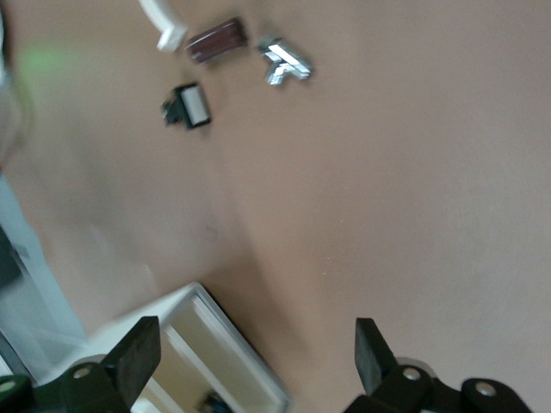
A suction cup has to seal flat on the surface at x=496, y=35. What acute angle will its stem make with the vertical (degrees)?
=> 0
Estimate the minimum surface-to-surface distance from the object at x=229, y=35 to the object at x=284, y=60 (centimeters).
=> 1.5
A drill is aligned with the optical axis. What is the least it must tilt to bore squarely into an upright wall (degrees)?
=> 54
